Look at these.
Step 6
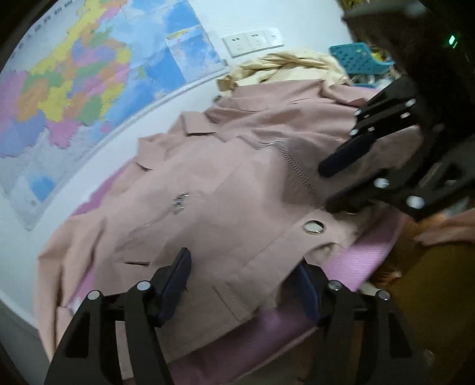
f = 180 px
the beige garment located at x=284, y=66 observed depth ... 0.38 meters.
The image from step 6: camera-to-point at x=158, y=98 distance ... 0.41 meters.
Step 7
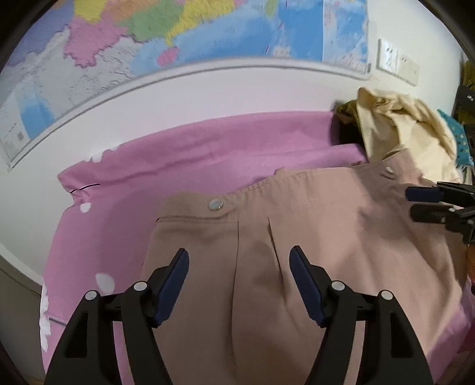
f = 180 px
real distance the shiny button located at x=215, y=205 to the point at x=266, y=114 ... 0.23 meters.
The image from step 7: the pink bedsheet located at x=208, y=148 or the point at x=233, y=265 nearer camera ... The point at x=233, y=265.
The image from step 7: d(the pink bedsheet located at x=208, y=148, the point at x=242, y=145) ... 0.07 meters.
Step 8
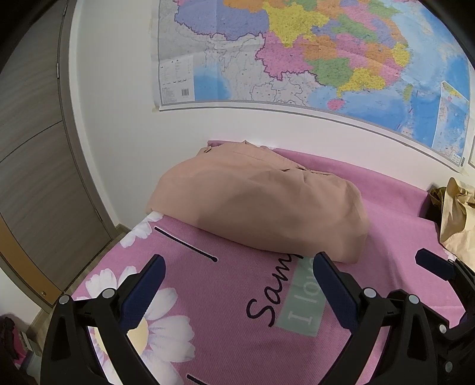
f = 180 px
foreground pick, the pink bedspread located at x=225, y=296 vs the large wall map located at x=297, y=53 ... The pink bedspread.
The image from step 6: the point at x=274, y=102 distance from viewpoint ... 0.37 meters.
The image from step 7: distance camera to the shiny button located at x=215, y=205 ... 0.17 meters.
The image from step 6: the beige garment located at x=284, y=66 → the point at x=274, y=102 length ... 0.16 meters.
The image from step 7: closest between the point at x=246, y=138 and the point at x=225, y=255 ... The point at x=225, y=255.
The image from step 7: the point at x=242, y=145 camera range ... 0.33 meters.
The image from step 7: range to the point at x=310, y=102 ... 0.31 meters.
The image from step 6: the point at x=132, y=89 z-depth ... 0.36 meters.
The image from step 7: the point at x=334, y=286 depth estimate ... 0.07 meters.
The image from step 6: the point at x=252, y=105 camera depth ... 0.36 meters.
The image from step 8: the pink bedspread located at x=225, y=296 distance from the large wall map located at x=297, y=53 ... 0.47 meters.
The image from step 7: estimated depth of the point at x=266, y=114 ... 0.31 meters.
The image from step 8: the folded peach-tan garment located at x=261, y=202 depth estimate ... 0.26 meters.
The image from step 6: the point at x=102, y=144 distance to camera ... 0.39 meters.
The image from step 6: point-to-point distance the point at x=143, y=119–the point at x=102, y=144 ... 0.14 meters.
